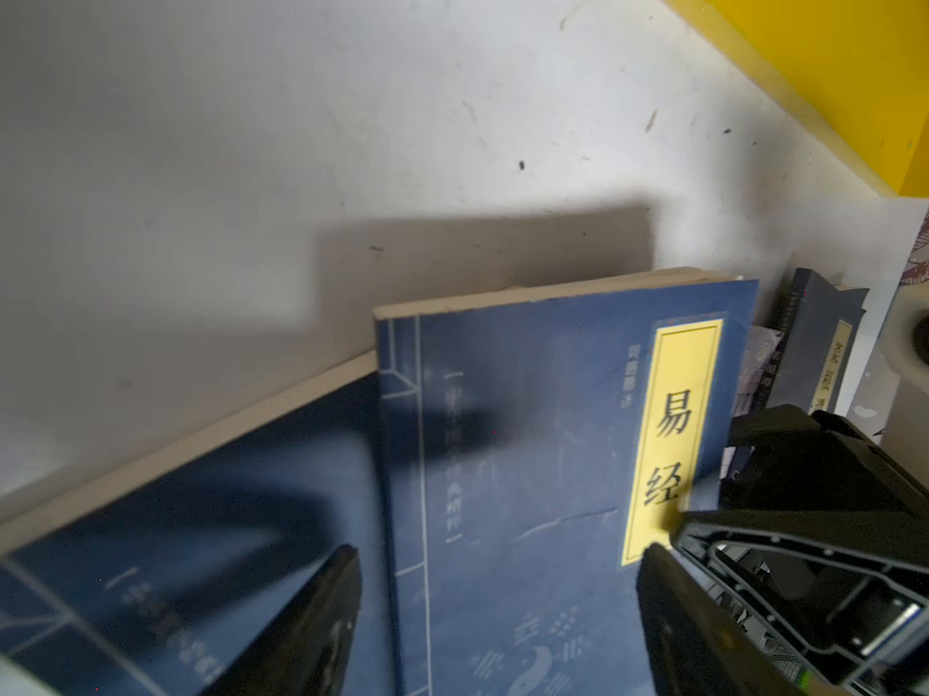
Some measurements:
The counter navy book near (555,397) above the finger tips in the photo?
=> yes
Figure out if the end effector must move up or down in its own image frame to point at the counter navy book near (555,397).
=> up
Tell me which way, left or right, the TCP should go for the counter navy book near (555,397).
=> right
